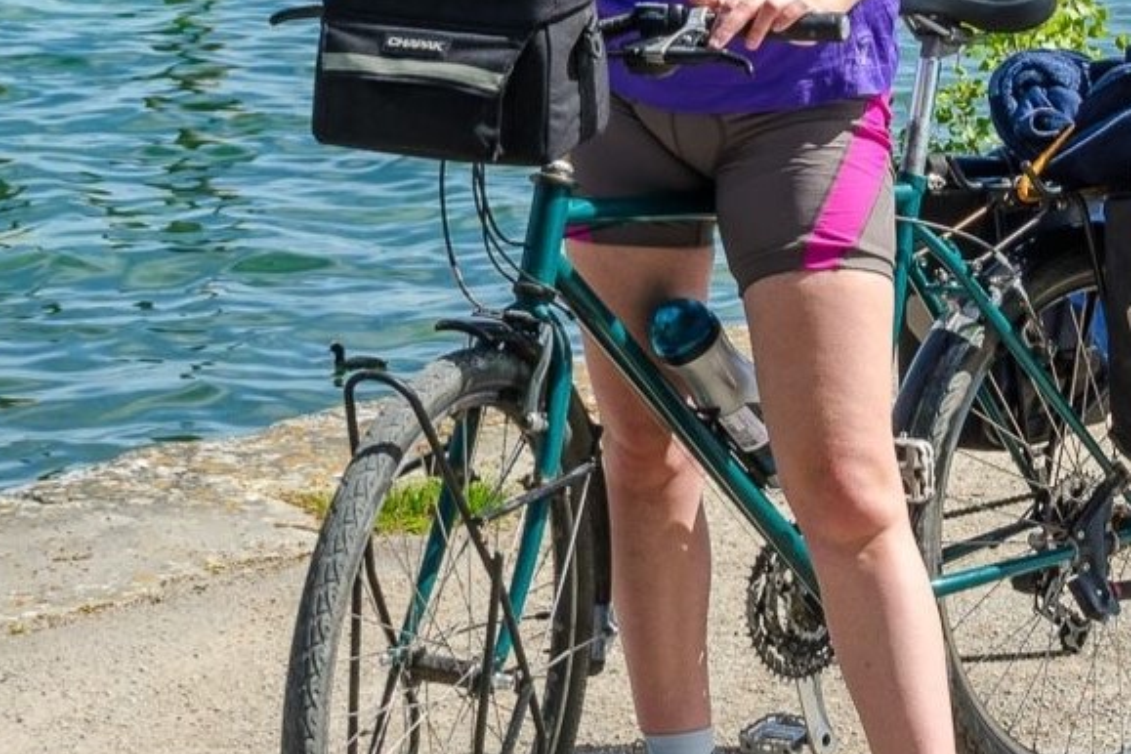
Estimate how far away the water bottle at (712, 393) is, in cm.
456.2
